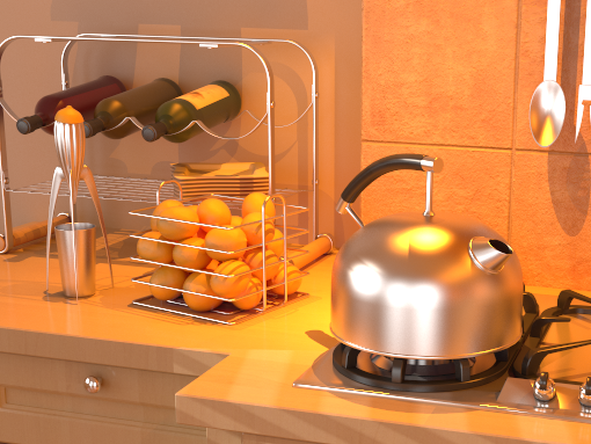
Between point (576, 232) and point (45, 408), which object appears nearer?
point (45, 408)

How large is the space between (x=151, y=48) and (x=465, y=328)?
1.05 m

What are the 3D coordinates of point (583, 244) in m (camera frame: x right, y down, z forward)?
(0.46, 0.03, 1.60)

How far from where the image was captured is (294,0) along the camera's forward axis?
1.87m

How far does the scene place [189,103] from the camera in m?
1.76

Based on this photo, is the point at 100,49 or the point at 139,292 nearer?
the point at 139,292

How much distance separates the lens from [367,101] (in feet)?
5.57

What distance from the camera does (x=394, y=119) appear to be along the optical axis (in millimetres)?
1685

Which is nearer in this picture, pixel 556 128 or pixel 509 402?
pixel 509 402

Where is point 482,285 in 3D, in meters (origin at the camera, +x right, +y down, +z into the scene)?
(0.22, 0.07, 1.17)

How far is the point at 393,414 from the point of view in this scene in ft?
3.69

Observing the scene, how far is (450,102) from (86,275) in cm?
63

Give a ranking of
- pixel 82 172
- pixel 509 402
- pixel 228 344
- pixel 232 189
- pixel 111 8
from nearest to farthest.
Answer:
pixel 509 402 → pixel 228 344 → pixel 82 172 → pixel 232 189 → pixel 111 8

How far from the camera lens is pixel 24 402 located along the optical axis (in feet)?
4.97

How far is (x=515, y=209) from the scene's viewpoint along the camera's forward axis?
1.64m

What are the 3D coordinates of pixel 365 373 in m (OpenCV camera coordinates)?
(0.08, 0.18, 1.21)

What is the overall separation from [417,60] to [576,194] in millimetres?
332

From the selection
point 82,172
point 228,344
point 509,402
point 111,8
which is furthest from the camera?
point 111,8

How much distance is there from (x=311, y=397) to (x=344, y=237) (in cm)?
76

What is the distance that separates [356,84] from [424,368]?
29.7 inches

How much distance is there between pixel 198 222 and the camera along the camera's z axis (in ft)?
4.96

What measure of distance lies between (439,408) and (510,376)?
0.13 metres

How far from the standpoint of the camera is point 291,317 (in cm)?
149
